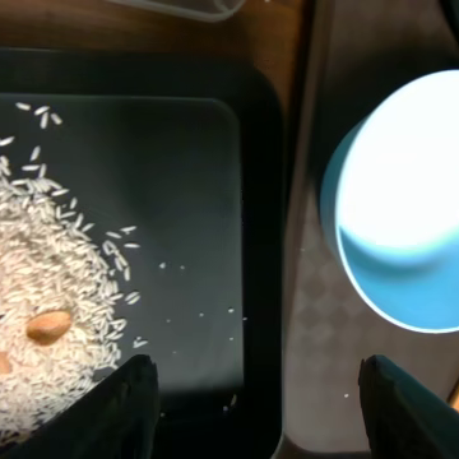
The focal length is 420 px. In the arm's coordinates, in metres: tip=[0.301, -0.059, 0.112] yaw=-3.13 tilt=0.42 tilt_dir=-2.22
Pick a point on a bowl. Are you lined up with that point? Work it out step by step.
Bowl: at (439, 198)
Going straight down, the gripper lands at: (191, 268)
Error right in the image ≈ 0.139 m
Error up in the image ≈ 0.035 m
Image right, in the arm's axes = (cos(yaw), sin(yaw)) = (cos(-3.13), sin(-3.13)) = (-1.000, -0.012)
Image up, in the arm's axes = (-sin(yaw), cos(yaw)) = (0.012, -1.000)
Move = error right × image right + error up × image up = 0.139 × (-1.000, -0.012) + 0.035 × (0.012, -1.000) = (-0.139, -0.037) m
Target = tip + move = (0.301, -0.059) + (-0.139, -0.037) = (0.162, -0.096) m
Distance to move = √((-0.139)² + (-0.037)²) = 0.144 m
Lined up (within 0.02 m)? 0.144 ≥ 0.02, so no
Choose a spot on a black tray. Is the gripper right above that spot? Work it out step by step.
Black tray: at (170, 166)
Going straight down, the gripper lands at: (191, 268)
Error right in the image ≈ -0.010 m
Error up in the image ≈ 0.050 m
Image right, in the arm's axes = (cos(yaw), sin(yaw)) = (cos(-3.13), sin(-3.13)) = (-1.000, -0.012)
Image up, in the arm's axes = (-sin(yaw), cos(yaw)) = (0.012, -1.000)
Move = error right × image right + error up × image up = -0.010 × (-1.000, -0.012) + 0.050 × (0.012, -1.000) = (0.011, -0.050) m
Target = tip + move = (0.301, -0.059) + (0.011, -0.050) = (0.312, -0.109) m
Distance to move = √(0.011² + (-0.050)²) = 0.051 m
Lined up (within 0.02 m)? 0.051 ≥ 0.02, so no
